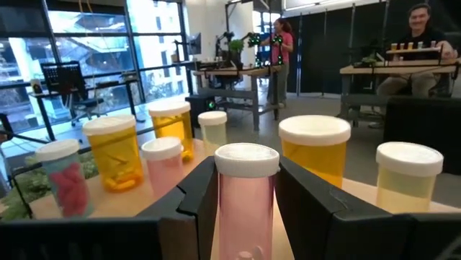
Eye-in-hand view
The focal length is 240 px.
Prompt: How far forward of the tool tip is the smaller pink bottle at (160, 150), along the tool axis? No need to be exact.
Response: ~4cm

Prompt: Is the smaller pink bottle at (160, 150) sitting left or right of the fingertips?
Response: left

